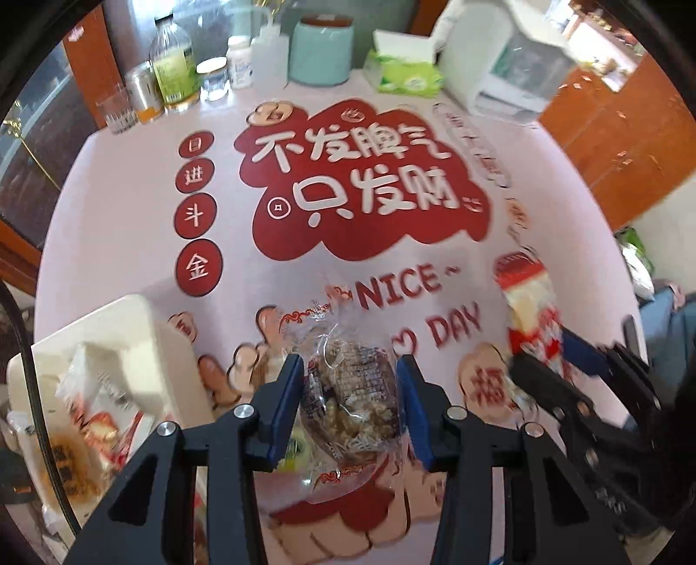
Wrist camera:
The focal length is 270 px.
**Question:** What is the Euclidean distance between the surface at x=428, y=299 and the surface at x=549, y=371 in centimeters? Just the number.
**Answer:** 17.0

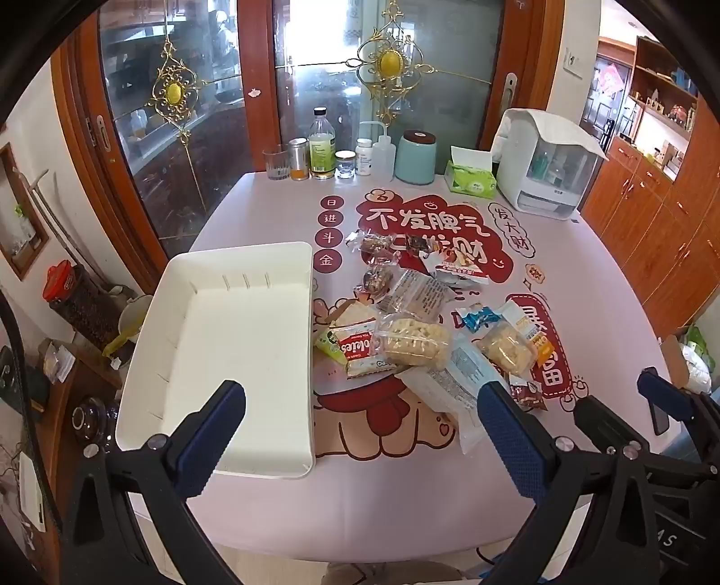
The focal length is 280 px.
**Question:** What is the Euclidean distance between the surface at x=407, y=320 and the surface at x=511, y=329 in centimeters? Just the number.
**Answer:** 17.5

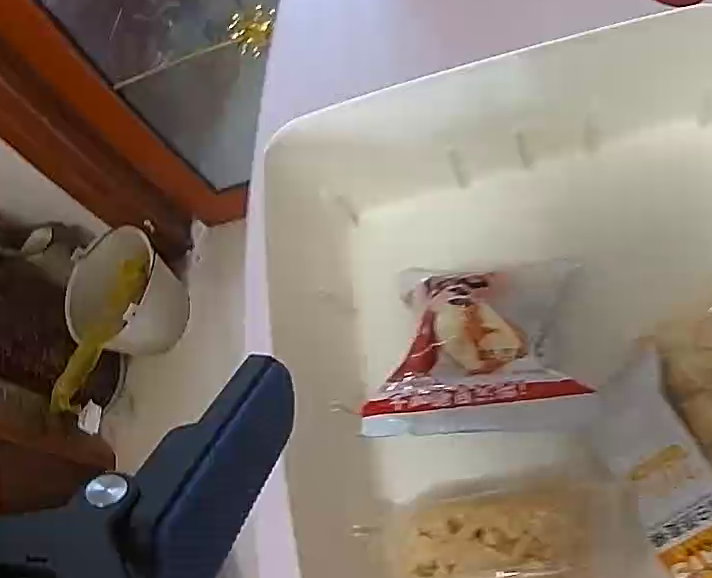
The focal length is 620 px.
**Question:** What is the Euclidean distance between the surface at x=259, y=17 and the surface at x=664, y=355 in centimeters? Just the number.
**Answer:** 82.2

